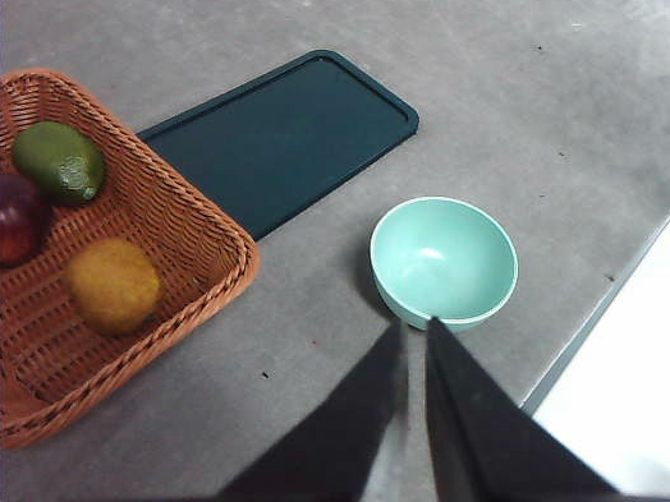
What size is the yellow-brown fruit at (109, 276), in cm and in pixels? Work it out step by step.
Real size ≈ 6.8 cm
Edge pixels: (93, 243), (136, 329)
Size in the image = √((136 - 93)² + (329 - 243)²) = 96 px
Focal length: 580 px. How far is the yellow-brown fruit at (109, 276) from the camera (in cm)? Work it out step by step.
Distance from the camera = focal length × real size / size in the image = 580 × 6.8 / 96 = 41.1 cm
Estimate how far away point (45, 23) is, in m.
0.632
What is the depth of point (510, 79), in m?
0.719
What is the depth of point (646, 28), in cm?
85.8
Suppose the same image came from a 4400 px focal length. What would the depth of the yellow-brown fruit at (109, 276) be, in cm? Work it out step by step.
Distance from the camera = focal length × real size / size in the image = 4400 × 6.8 / 96 = 311.7 cm
